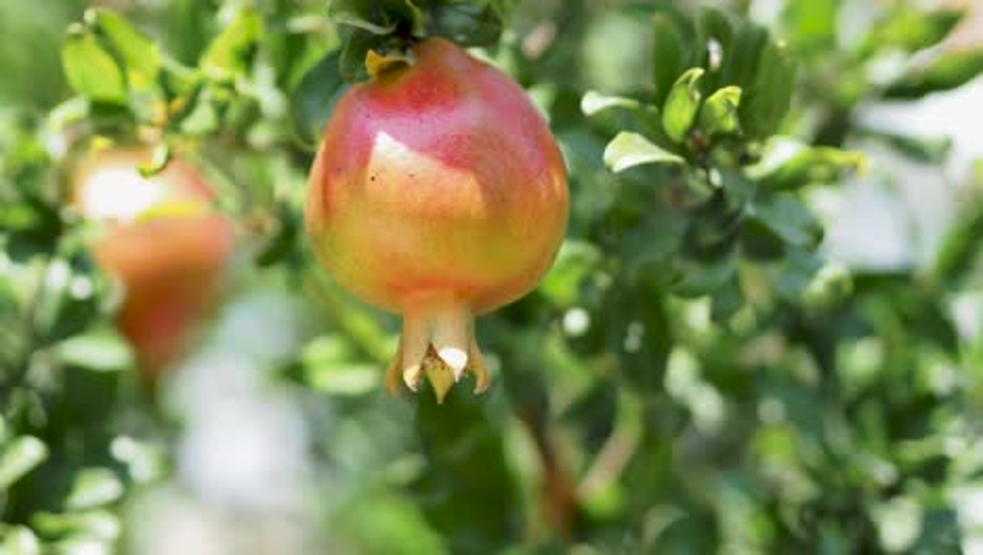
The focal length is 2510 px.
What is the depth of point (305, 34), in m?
0.86
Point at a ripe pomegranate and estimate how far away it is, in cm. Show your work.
Pixel: (437, 202)
Edge pixels: (437, 38), (442, 400)
Span in the image = √((442 − 437)² + (400 − 38)²) = 362 px
Actual span ≈ 10.2 cm
Depth = focal length × actual span ÷ span in the image = 2510 × 10.2 ÷ 362 = 70.7 cm
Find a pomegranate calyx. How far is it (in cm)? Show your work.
Pixel: (437, 352)
Edge pixels: (387, 377), (473, 333)
Span in the image = √((473 − 387)² + (377 − 333)²) = 97 px
Actual span ≈ 2.8 cm
Depth = focal length × actual span ÷ span in the image = 2510 × 2.8 ÷ 97 = 72.5 cm
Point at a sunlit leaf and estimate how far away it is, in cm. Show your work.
Pixel: (637, 152)
Edge pixels: (605, 150), (683, 160)
Span in the image = √((683 − 605)² + (160 − 150)²) = 79 px
Actual span ≈ 2.3 cm
Depth = focal length × actual span ÷ span in the image = 2510 × 2.3 ÷ 79 = 73.1 cm
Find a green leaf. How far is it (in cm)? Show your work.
Pixel: (813, 169)
Edge pixels: (761, 179), (864, 156)
Span in the image = √((864 − 761)² + (179 − 156)²) = 106 px
Actual span ≈ 3.4 cm
Depth = focal length × actual span ÷ span in the image = 2510 × 3.4 ÷ 106 = 80.5 cm
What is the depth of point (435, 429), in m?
0.95
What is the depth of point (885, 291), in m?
0.99
